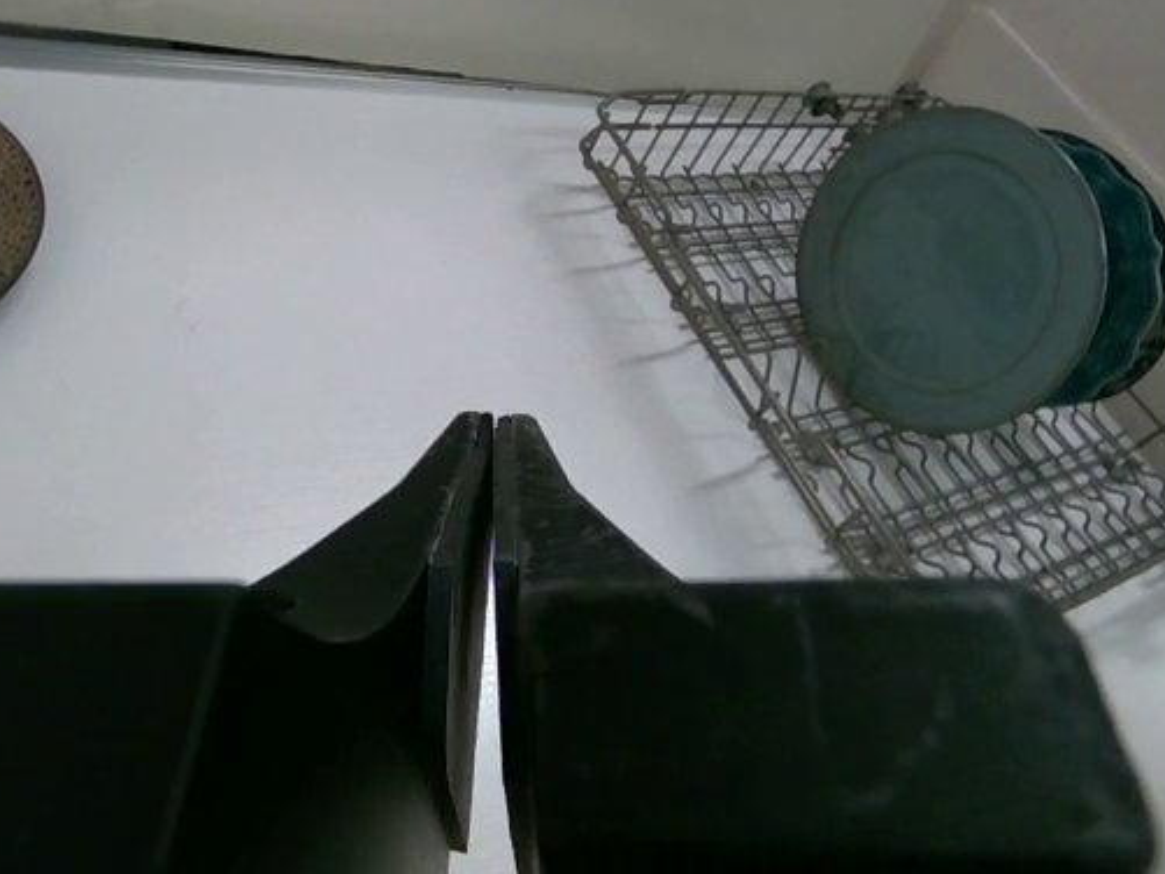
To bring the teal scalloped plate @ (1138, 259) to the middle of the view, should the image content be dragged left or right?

left

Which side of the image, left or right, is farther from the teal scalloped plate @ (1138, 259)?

left

